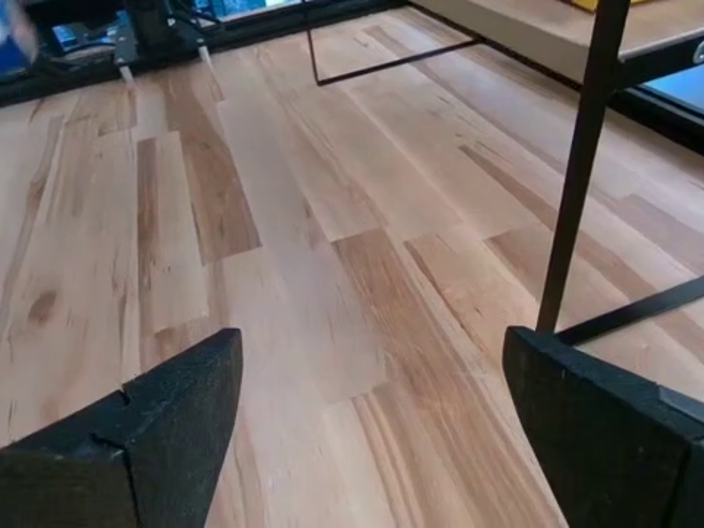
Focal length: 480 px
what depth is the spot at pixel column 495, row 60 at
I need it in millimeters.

526 mm

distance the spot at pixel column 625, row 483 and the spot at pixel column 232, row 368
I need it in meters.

0.070 m

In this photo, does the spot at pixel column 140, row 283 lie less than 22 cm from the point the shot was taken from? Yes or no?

no

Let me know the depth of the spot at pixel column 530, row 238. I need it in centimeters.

31.0 cm

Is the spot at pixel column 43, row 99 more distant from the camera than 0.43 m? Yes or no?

yes

